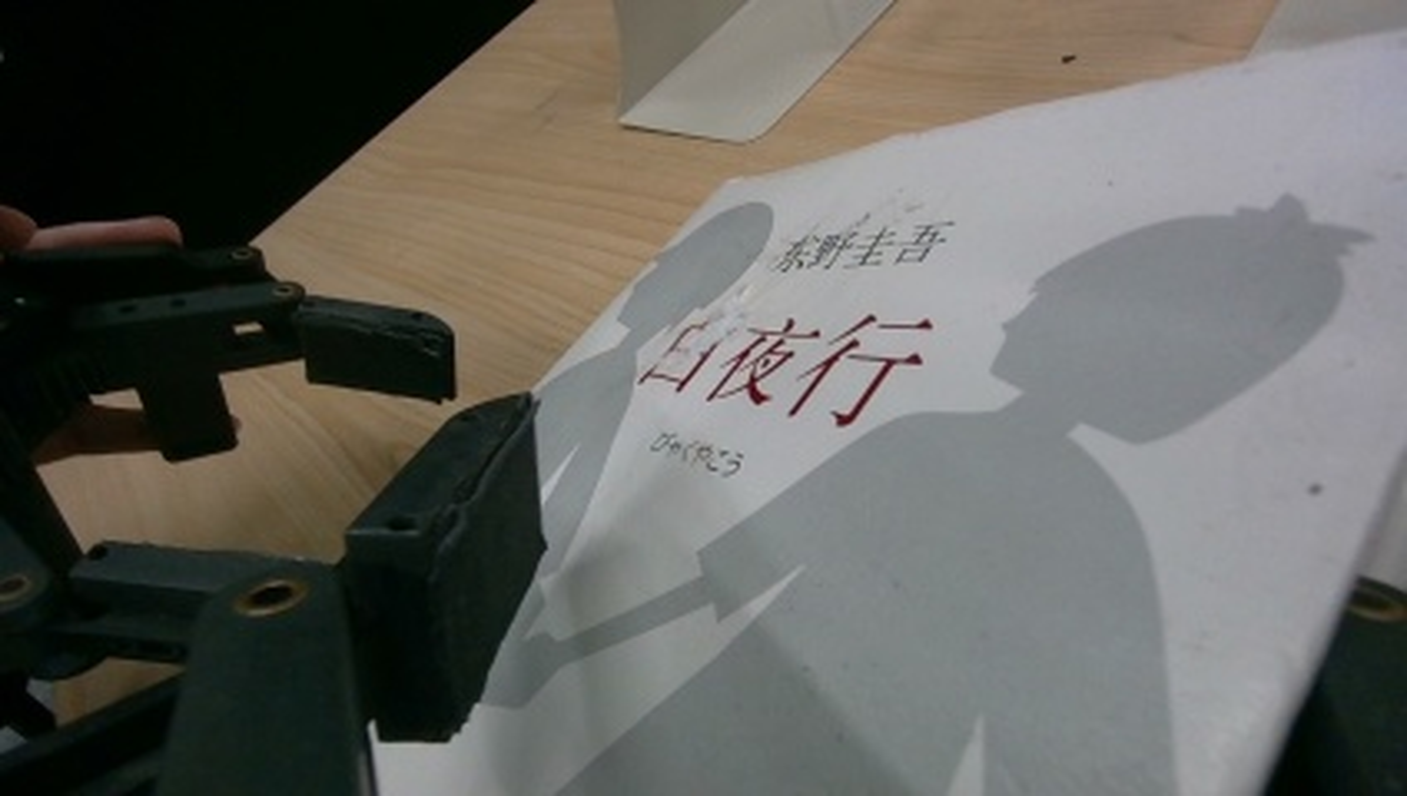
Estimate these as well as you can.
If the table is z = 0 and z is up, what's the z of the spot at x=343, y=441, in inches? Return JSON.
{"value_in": 0.0}

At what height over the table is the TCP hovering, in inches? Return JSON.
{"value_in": 2.1}

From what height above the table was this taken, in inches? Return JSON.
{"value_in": 5.5}

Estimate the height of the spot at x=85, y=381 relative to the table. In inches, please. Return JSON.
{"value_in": 3.3}

